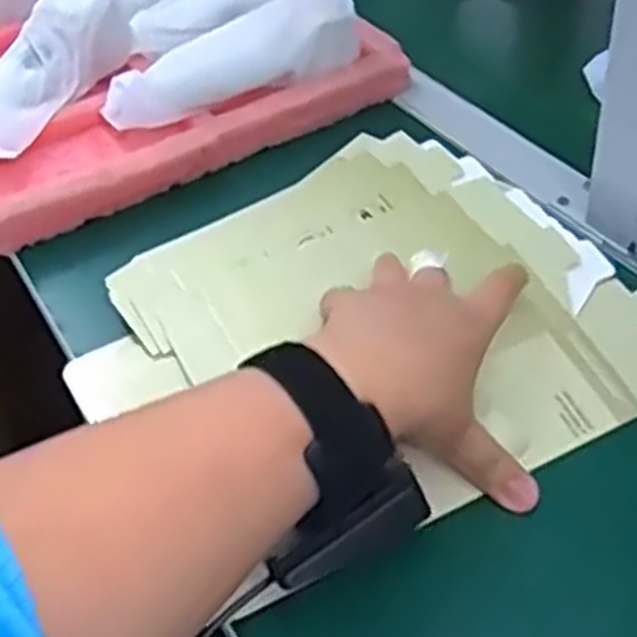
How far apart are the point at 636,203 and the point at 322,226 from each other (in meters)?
0.180

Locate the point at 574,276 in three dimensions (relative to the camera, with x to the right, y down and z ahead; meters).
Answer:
(0.142, -0.024, 0.509)

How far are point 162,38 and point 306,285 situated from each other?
283mm

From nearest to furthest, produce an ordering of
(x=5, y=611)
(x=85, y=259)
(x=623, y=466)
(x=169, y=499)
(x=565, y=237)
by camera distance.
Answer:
(x=5, y=611) < (x=169, y=499) < (x=623, y=466) < (x=565, y=237) < (x=85, y=259)

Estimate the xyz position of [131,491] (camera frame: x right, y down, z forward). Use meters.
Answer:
(-0.062, 0.057, 0.307)

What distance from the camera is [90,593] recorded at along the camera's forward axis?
0.993 ft

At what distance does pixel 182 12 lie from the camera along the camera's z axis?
27.37 inches

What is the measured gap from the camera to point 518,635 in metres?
0.433

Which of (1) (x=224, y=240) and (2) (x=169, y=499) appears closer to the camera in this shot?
(2) (x=169, y=499)

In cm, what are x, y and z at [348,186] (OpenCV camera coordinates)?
(1.9, -8.3, 56.9)

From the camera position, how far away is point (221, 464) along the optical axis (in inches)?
12.64

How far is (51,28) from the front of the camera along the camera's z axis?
25.43 inches

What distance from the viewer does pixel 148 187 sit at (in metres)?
0.606

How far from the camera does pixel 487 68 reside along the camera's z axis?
39.89 inches

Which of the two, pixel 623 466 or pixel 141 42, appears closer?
pixel 623 466

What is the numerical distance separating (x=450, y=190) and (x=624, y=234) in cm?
10.5

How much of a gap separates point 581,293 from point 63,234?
0.325m

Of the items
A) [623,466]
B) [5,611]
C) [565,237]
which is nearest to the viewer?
[5,611]

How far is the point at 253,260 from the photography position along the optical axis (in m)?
0.534

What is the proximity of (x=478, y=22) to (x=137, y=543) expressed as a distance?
0.818 meters

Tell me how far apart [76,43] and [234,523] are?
1.477 feet

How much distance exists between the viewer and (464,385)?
41.2 cm

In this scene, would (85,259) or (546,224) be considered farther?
(85,259)
